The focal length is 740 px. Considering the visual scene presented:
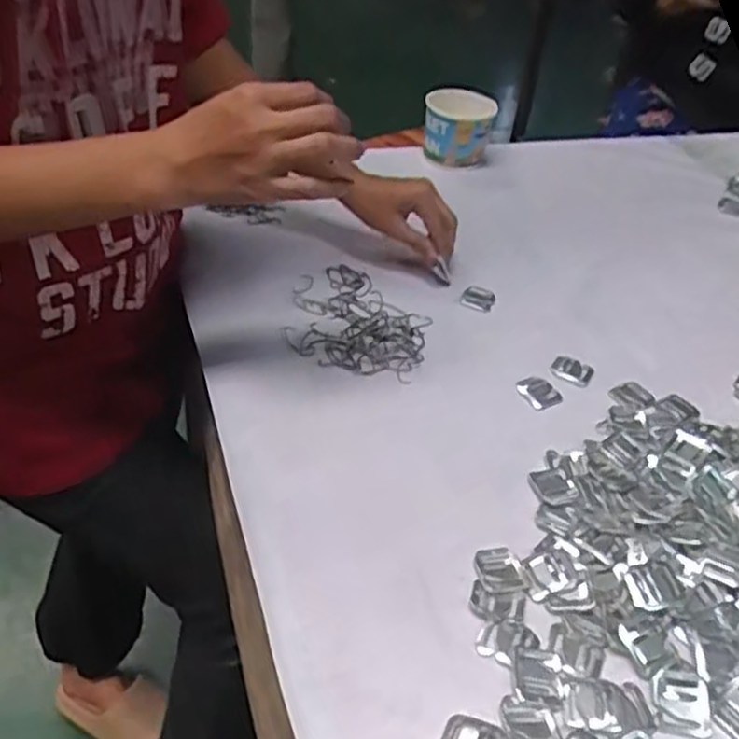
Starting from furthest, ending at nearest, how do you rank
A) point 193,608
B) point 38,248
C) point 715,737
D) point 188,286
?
point 193,608 > point 188,286 > point 38,248 > point 715,737

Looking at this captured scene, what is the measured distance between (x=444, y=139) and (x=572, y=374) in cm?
39.3

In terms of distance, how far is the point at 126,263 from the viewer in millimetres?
587

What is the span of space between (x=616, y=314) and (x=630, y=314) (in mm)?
14

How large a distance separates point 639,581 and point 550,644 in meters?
0.073

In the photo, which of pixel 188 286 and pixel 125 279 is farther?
pixel 188 286

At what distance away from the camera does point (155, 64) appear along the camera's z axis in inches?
22.00

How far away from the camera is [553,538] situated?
1.670 ft

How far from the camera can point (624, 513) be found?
20.88 inches

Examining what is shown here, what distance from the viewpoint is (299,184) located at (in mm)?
447

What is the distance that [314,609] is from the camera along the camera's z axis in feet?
1.497

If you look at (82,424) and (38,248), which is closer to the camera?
(38,248)

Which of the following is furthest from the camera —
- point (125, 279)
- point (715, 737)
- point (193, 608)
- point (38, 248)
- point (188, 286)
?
point (193, 608)

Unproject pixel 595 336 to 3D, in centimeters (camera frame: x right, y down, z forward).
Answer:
(21.3, -3.1, 69.4)

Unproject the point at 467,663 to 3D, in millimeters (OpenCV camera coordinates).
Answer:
(58, 176, 441)

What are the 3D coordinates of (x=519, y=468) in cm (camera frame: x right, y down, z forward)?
(11.4, 7.5, 56.0)

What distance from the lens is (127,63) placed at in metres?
0.525

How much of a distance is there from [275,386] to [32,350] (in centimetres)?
19.0

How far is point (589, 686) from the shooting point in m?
0.433

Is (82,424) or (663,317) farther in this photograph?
(663,317)

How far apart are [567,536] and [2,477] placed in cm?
43.9

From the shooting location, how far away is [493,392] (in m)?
0.624

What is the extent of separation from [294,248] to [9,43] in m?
0.370
